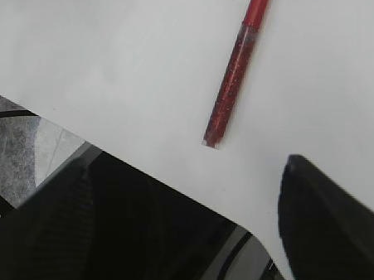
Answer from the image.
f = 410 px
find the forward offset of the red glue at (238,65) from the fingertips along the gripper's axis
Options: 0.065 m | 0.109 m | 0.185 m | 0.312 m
0.185 m
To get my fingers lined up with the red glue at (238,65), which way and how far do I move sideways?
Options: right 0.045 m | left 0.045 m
right 0.045 m
